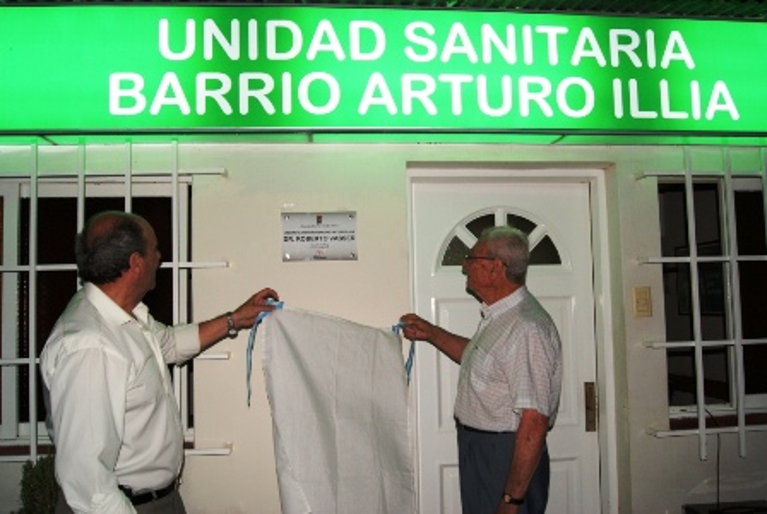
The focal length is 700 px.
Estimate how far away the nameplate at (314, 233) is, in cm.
287.0
